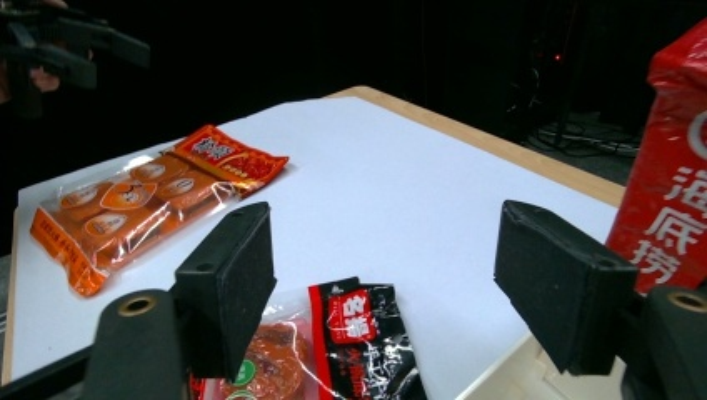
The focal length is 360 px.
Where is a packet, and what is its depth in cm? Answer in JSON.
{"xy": [114, 214], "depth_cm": 37.7}
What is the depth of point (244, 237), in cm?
7.9
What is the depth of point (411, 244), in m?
0.345
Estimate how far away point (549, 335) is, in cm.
7.8
